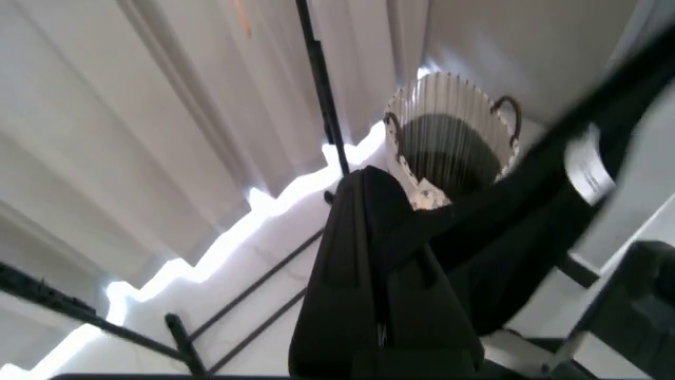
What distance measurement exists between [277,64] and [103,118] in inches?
20.41

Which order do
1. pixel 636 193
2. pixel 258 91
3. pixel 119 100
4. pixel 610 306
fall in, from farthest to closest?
pixel 258 91
pixel 119 100
pixel 636 193
pixel 610 306

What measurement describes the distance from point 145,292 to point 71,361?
11.45 inches

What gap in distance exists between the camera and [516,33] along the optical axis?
4.464 feet

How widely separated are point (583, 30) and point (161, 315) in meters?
1.770

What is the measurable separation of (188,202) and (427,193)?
2.886ft

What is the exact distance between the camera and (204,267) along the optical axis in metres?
1.283

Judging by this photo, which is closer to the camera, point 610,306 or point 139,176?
point 610,306

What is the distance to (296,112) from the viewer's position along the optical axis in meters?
1.279

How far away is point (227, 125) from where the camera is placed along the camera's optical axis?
3.750 ft

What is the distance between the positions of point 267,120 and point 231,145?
152 mm

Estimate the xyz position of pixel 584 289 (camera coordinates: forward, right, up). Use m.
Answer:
(1.025, 0.751, -0.297)

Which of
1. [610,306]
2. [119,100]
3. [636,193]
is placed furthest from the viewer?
[119,100]

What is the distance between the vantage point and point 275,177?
1.405 meters

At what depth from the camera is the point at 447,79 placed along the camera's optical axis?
42.21 inches

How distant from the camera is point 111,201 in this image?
42.36 inches

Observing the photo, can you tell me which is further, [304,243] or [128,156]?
[304,243]

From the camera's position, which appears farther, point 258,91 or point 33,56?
point 258,91

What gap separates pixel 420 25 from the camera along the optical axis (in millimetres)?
1621

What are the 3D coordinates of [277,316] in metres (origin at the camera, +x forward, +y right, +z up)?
(1.133, -0.187, -0.412)

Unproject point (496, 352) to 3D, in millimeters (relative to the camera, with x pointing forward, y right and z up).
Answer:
(738, 348, -348)

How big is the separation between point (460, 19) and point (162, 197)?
1416 mm

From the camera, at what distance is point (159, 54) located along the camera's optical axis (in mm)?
907
